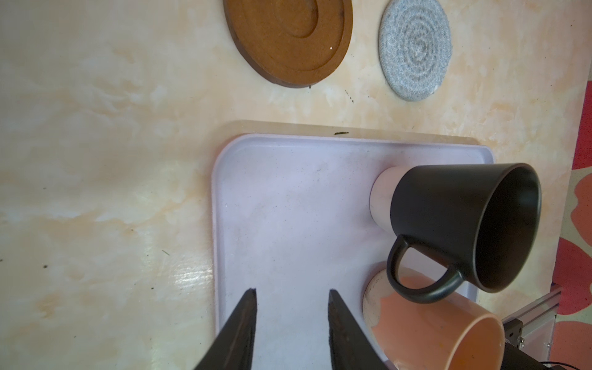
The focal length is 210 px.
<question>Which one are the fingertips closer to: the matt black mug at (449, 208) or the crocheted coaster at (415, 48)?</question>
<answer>matt black mug</answer>
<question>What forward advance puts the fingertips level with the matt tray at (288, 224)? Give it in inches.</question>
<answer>3.7</answer>
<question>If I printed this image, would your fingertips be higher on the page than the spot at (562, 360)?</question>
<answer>yes</answer>
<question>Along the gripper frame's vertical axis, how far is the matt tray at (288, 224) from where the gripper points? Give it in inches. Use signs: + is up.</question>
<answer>-1.3</answer>
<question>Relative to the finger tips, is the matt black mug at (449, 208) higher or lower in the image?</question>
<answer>higher</answer>
